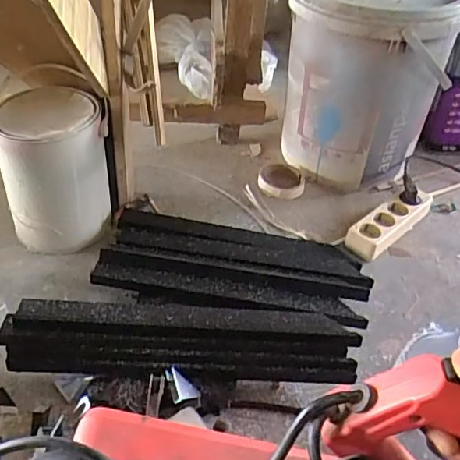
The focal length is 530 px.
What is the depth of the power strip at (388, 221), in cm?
93.9
